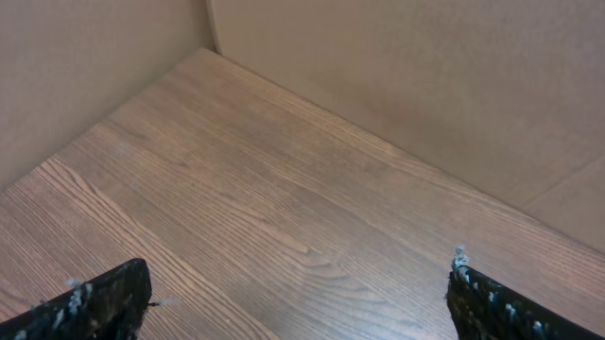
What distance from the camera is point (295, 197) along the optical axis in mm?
515

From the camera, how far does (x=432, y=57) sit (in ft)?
1.376

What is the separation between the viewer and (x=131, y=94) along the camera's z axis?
0.639 m

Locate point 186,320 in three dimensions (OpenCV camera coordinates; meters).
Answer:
(-0.157, 0.203, 0.411)

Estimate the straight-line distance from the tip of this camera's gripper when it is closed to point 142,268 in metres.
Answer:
0.048

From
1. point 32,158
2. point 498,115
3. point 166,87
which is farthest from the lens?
point 166,87

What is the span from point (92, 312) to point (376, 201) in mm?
477

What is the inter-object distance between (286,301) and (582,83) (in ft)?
1.462

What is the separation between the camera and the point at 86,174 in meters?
0.527

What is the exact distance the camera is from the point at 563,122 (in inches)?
14.90

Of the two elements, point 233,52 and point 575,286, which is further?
point 233,52

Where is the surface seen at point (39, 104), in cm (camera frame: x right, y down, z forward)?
(-43.5, -10.9, 50.1)

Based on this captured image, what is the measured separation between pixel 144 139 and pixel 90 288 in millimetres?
563

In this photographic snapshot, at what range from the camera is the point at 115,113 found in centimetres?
60.2

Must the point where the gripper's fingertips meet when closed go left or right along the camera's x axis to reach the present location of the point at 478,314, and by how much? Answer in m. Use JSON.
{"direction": "right", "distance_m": 0.047}

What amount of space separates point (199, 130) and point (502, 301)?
0.578 m

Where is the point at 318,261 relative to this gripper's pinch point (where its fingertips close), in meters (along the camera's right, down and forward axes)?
(0.023, 0.102, 0.364)

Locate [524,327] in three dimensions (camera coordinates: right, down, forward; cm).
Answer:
(4.7, 3.3, 6.4)

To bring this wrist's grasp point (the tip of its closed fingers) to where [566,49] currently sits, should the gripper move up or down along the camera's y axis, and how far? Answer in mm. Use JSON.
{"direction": "up", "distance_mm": 164}

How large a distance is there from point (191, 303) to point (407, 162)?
0.420 m

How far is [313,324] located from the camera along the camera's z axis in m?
0.413

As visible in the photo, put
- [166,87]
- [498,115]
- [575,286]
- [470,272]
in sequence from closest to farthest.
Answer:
1. [470,272]
2. [498,115]
3. [575,286]
4. [166,87]

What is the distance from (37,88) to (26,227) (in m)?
0.221

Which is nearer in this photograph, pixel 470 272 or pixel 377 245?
pixel 470 272

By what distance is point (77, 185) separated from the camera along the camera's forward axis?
1.691ft

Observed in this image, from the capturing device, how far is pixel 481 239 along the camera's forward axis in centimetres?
48.4

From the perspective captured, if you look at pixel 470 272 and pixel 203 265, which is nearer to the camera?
pixel 470 272
